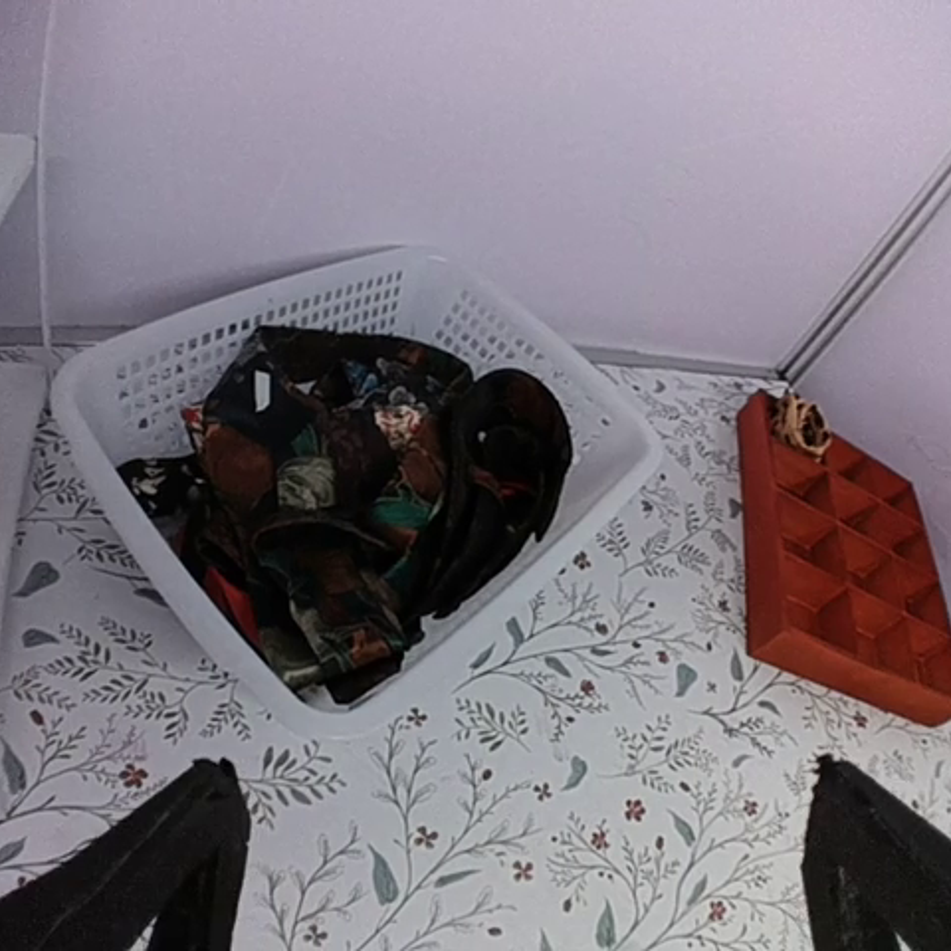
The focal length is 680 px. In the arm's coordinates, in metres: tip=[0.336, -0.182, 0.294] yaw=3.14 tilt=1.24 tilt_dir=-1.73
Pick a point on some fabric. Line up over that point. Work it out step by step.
Fabric: pixel (361, 484)
Going straight down, the gripper lands at: (290, 913)
Gap right in the picture ~ -0.006 m, after correcting for the viewing angle (in raw pixels, the point is right of the landing spot)
Gap up in the picture ~ 0.247 m
Picture right, in the arm's axes = (cos(yaw), sin(yaw)) = (cos(3.14), sin(3.14)) = (-1.000, 0.002)
Picture up, in the arm's axes = (-sin(yaw), cos(yaw)) = (-0.002, -1.000)
Move = gap right * picture right + gap up * picture up = -0.006 * (-1.000, 0.002) + 0.247 * (-0.002, -1.000) = (0.006, -0.247) m
Target = tip + move = (0.336, -0.182) + (0.006, -0.247) = (0.342, -0.429) m
Distance to move = sqrt(0.006**2 + (-0.247)**2) = 0.247 m
Lined up to begin with (within 0.02 m)? 0.247 >= 0.02, so no
